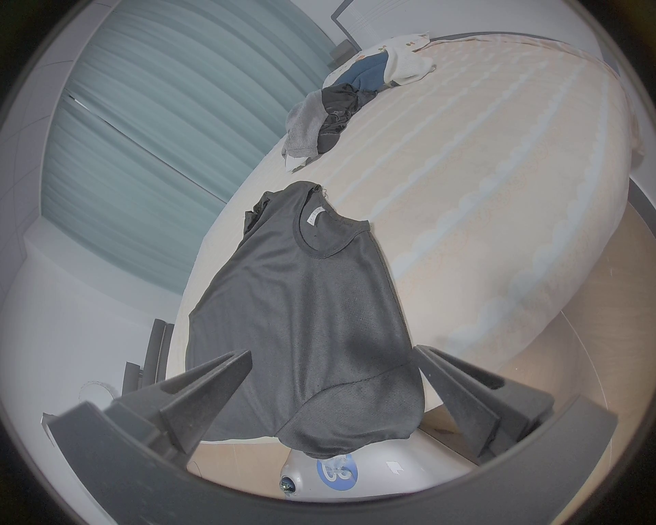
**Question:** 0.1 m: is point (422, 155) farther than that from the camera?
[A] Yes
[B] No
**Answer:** A

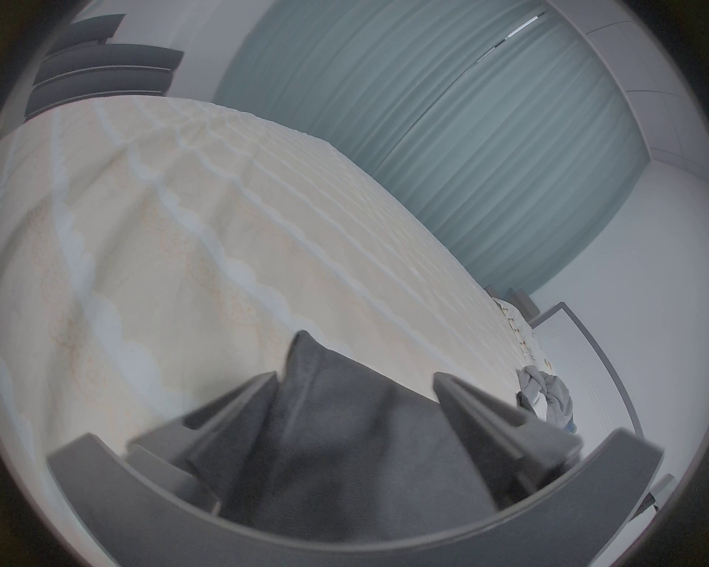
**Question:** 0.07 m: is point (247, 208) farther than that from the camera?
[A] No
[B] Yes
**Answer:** B

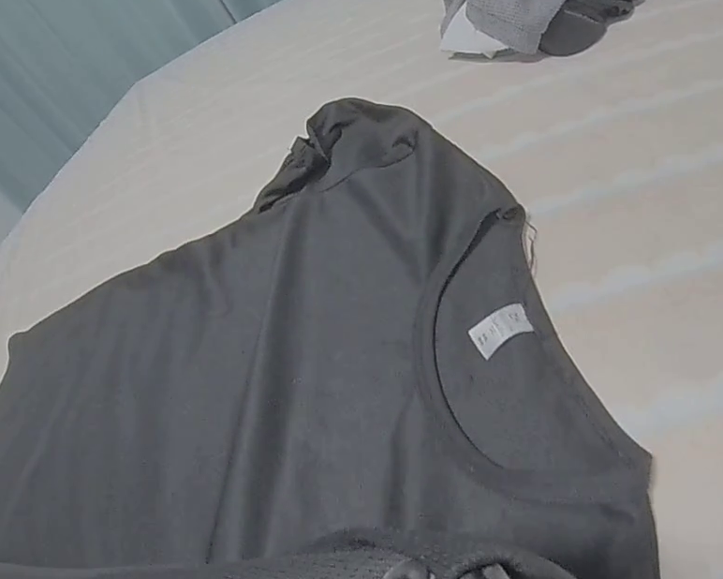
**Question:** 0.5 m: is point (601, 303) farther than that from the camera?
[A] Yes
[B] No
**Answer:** B

